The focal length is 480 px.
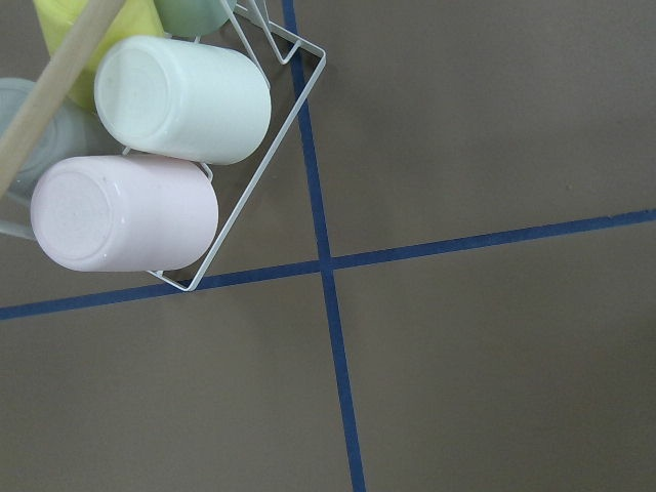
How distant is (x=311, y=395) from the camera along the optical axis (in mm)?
378

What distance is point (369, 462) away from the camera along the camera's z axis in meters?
0.372

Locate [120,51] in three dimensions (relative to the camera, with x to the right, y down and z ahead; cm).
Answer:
(-10.6, -10.0, 24.1)

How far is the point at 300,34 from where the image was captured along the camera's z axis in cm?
40.7

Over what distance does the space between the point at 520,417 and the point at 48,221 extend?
1.152 ft

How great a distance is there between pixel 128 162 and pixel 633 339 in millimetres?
387

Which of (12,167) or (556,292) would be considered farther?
(556,292)

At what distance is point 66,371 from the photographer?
38.4 cm

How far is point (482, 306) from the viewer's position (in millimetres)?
382

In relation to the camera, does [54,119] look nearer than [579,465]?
Yes

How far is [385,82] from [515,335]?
0.763 feet

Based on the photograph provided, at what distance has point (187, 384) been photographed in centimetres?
38.1

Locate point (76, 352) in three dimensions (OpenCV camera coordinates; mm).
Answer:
(-204, 84, 385)

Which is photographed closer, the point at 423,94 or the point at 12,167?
the point at 12,167

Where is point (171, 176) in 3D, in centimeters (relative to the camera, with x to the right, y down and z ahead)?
(-8.9, -4.1, 27.0)

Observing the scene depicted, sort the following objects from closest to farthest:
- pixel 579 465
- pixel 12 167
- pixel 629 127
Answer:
pixel 12 167 < pixel 579 465 < pixel 629 127

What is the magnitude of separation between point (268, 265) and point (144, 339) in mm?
116

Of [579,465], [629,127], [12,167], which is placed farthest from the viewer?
[629,127]

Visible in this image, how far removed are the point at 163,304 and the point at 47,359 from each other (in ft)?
0.339

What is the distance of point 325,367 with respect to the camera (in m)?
0.380

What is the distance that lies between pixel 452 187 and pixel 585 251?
118 mm

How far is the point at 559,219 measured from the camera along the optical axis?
387 mm

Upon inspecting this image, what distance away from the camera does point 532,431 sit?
37.1cm
